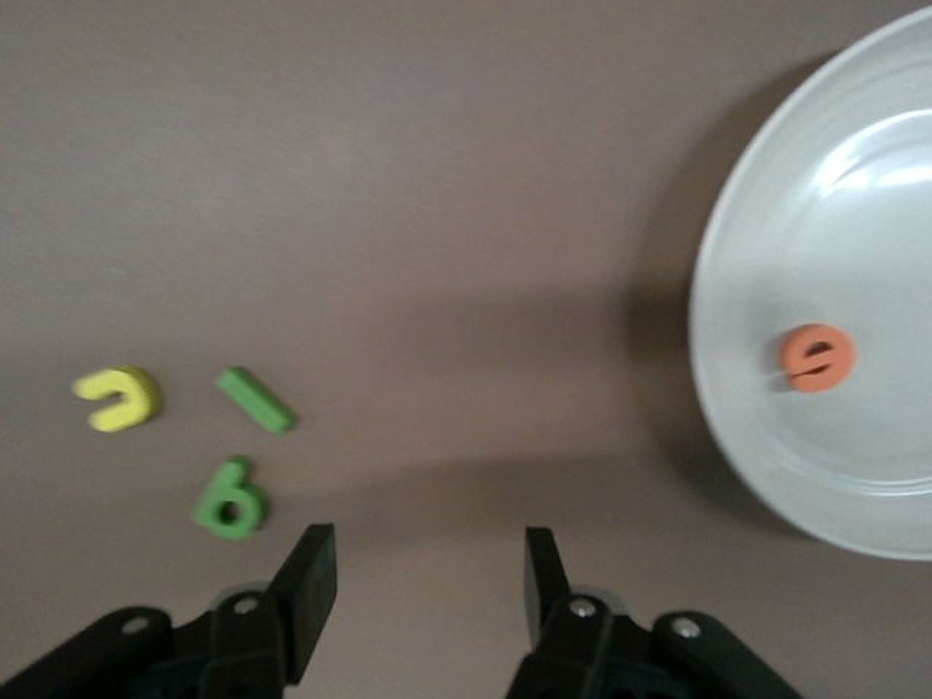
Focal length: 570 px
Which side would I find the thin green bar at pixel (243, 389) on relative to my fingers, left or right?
Left.

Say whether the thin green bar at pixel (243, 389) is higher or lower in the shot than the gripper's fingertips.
Higher.

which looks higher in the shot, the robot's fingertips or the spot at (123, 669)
The robot's fingertips.

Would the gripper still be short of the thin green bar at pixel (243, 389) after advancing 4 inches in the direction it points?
No.

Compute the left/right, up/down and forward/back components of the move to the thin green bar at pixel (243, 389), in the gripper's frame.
Left 3.1 inches, then up 1.5 inches, then forward 2.5 inches.

